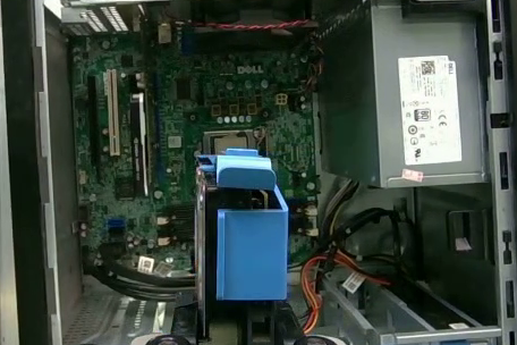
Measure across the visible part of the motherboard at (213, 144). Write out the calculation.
True span ~ 24.3 cm
Edges: (76, 153), (314, 139)
Span in pixels = sqrt((314 - 76)**2 + (153 - 139)**2) = 238 px
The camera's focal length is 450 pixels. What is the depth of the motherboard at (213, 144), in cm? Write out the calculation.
Depth = focal length * true span / span in pixels = 450 * 24.3 / 238 = 45.9 cm
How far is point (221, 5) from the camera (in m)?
0.312
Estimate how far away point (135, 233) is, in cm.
45.4
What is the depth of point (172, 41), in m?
0.455
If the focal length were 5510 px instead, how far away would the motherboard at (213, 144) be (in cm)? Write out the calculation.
Depth = focal length * true span / span in pixels = 5510 * 24.3 / 238 = 562.6 cm
